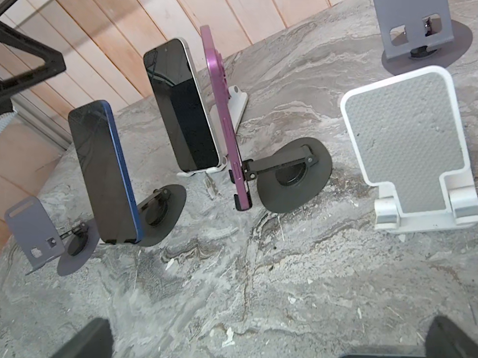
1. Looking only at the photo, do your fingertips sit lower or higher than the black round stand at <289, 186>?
The fingertips are lower in the photo.
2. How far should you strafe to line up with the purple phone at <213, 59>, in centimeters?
3.4 cm to the left, roughly.
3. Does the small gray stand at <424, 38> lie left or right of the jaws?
Right, as far as I can tell.
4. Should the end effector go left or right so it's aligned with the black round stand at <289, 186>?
Confirmed: right.
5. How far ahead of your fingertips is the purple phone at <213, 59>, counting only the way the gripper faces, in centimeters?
About 16.3 cm, forward only.
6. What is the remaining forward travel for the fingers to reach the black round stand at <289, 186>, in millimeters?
Approximately 217 mm.
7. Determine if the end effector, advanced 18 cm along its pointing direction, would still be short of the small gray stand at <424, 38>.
yes
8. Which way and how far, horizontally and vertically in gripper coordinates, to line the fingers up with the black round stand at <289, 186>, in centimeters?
The gripper should go 2.4 cm to the right and 9.4 cm down.
